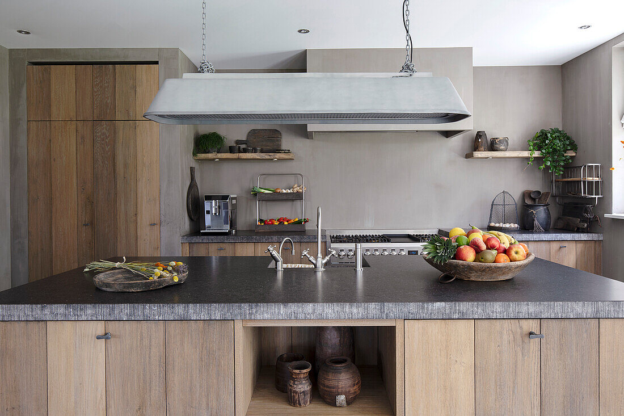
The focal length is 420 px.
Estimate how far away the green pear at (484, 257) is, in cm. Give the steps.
Edges: (476, 255), (495, 256)
True span ≈ 8.8 cm
Span in pixels = √((495 - 476)² + (256 - 255)²) = 19 px
Distance from the camera = focal length · true span / span in pixels = 420 · 8.8 / 19 = 194.5 cm
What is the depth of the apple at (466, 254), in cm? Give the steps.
Edges: (455, 254), (476, 254)
True span ≈ 9.4 cm
Span in pixels = 476 - 455 = 21 px
Distance from the camera = focal length · true span / span in pixels = 420 · 9.4 / 21 = 188.0 cm
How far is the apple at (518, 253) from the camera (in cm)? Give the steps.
Edges: (506, 253), (526, 253)
True span ≈ 9.3 cm
Span in pixels = 526 - 506 = 20 px
Distance from the camera = focal length · true span / span in pixels = 420 · 9.3 / 20 = 195.3 cm
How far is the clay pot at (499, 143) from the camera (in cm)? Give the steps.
Edges: (489, 144), (508, 144)
True span ≈ 18.8 cm
Span in pixels = 508 - 489 = 19 px
Distance from the camera = focal length · true span / span in pixels = 420 · 18.8 / 19 = 415.6 cm
